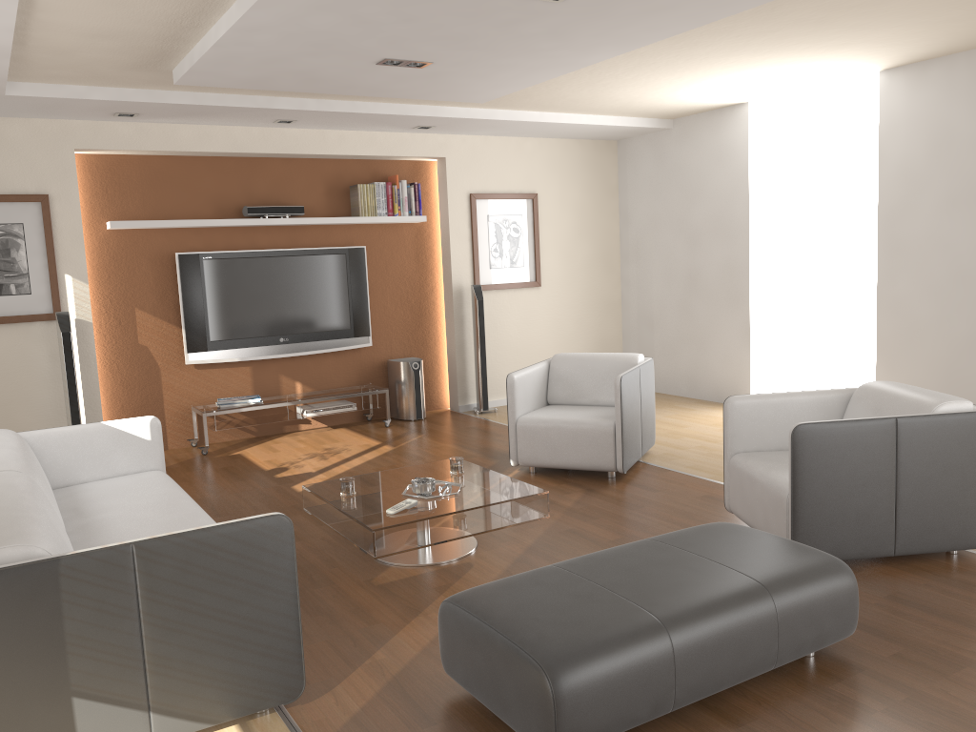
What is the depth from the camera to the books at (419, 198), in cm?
759.8
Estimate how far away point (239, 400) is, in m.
6.766
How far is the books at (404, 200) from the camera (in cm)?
751.6
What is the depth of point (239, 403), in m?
6.769
